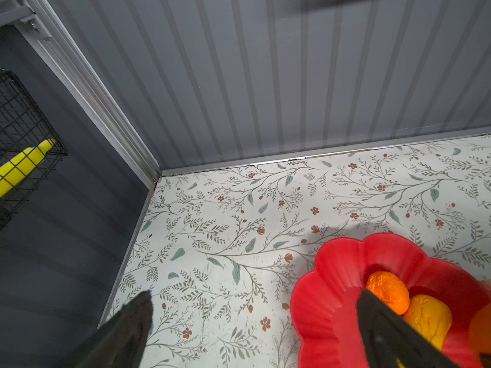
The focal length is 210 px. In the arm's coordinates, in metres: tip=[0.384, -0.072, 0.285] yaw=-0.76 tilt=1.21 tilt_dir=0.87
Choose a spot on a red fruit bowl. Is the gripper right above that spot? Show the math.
Red fruit bowl: at (326, 293)
Going straight down, the gripper lands at: (286, 359)
Error right in the image: about 0.071 m
Error up in the image: about 0.072 m
Image right, in the arm's axes = (cos(yaw), sin(yaw)) = (cos(-0.76), sin(-0.76)) = (0.725, -0.689)
Image up, in the arm's axes = (-sin(yaw), cos(yaw)) = (0.689, 0.725)
Move = error right * image right + error up * image up = 0.071 * (0.725, -0.689) + 0.072 * (0.689, 0.725) = (0.101, 0.003) m
Goal = tip + move = (0.384, -0.072) + (0.101, 0.003) = (0.485, -0.069) m
Distance to move = sqrt(0.101^2 + 0.003^2) = 0.101 m
Lined up (within 0.02 m)? 0.101 >= 0.02, so no
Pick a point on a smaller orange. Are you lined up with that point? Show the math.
Smaller orange: at (385, 285)
Going straight down, the gripper lands at: (286, 359)
Error right in the image: about 0.147 m
Error up in the image: about 0.068 m
Image right, in the arm's axes = (cos(yaw), sin(yaw)) = (cos(-0.76), sin(-0.76)) = (0.725, -0.689)
Image up, in the arm's axes = (-sin(yaw), cos(yaw)) = (0.689, 0.725)
Move = error right * image right + error up * image up = 0.147 * (0.725, -0.689) + 0.068 * (0.689, 0.725) = (0.153, -0.052) m
Goal = tip + move = (0.384, -0.072) + (0.153, -0.052) = (0.537, -0.124) m
Distance to move = sqrt(0.153^2 + (-0.052)^2) = 0.162 m
Lined up (within 0.02 m)? 0.162 >= 0.02, so no
